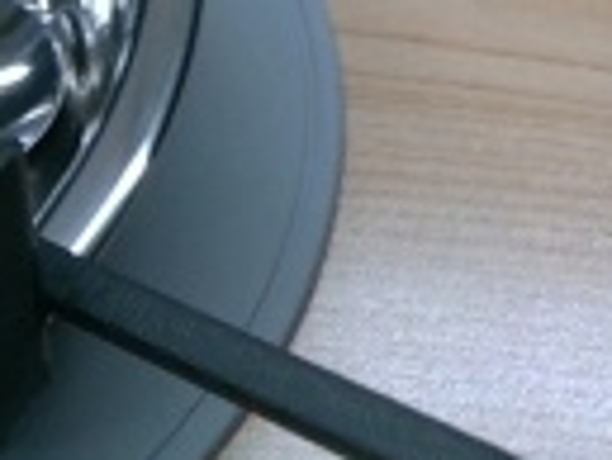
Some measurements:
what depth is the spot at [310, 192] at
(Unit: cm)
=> Roughly 15.9 centimetres.
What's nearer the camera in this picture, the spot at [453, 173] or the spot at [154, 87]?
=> The spot at [154, 87].
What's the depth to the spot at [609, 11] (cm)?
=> Roughly 17.2 centimetres.
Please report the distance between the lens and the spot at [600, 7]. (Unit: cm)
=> Roughly 17.2 centimetres.
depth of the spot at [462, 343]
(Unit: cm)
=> Roughly 15.2 centimetres.
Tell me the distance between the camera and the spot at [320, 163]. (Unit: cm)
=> Roughly 16.1 centimetres.
